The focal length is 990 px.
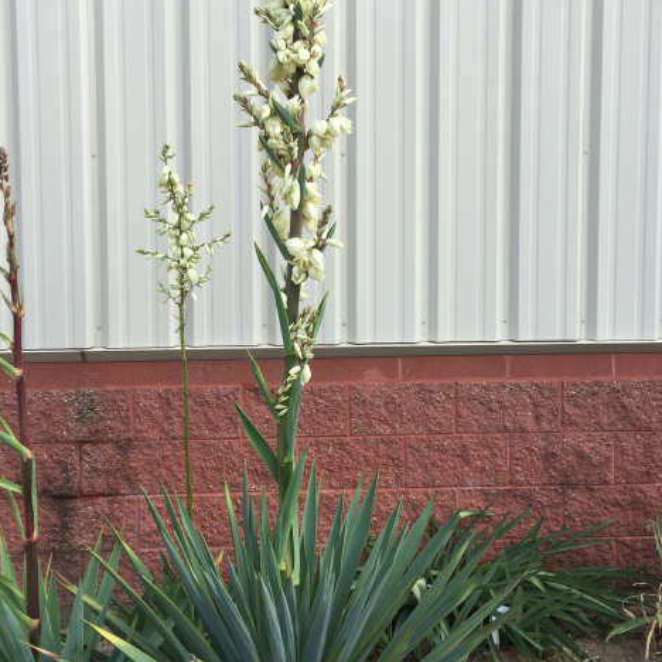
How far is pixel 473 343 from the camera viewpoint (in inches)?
168

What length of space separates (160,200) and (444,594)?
206cm

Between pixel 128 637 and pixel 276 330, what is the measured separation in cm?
158

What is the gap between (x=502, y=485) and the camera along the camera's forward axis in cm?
430

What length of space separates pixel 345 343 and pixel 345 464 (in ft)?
1.71

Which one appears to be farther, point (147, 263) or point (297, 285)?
point (147, 263)

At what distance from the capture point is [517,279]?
4.29m

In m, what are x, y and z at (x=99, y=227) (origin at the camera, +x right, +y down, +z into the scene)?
(-0.97, -0.44, 4.12)

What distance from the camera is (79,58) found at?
4.04 metres

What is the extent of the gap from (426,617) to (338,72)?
2.32m

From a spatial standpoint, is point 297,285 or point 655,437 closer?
point 297,285

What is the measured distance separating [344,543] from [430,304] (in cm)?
147

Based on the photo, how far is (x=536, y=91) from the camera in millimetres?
4276

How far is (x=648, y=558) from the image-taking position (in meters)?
4.38

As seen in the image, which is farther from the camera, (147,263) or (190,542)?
(147,263)

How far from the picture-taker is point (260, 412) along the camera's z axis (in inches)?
163

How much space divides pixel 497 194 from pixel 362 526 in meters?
1.80

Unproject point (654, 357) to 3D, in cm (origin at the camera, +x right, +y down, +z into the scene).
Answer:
(142, 12, 437)

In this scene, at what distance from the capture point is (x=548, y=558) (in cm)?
425

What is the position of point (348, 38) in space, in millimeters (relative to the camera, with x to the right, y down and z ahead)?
(73, -1224, 4181)

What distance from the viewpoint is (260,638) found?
107 inches
